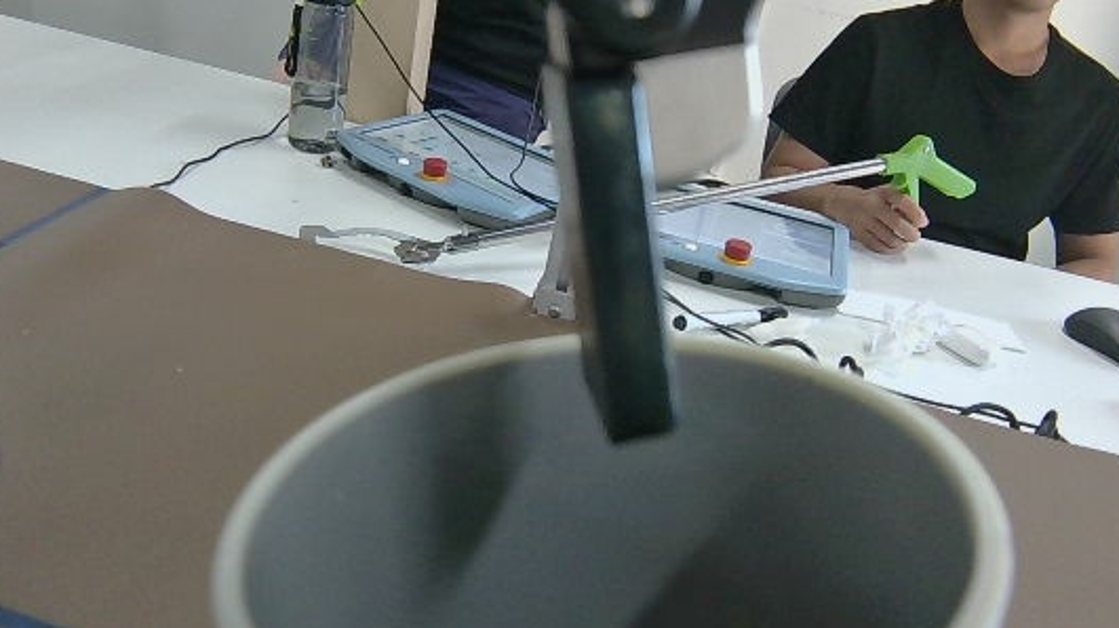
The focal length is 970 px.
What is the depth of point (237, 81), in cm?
144.5
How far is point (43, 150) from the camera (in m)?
1.090
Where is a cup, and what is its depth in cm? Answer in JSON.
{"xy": [466, 582], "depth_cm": 14.3}
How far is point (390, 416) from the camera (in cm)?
13.5
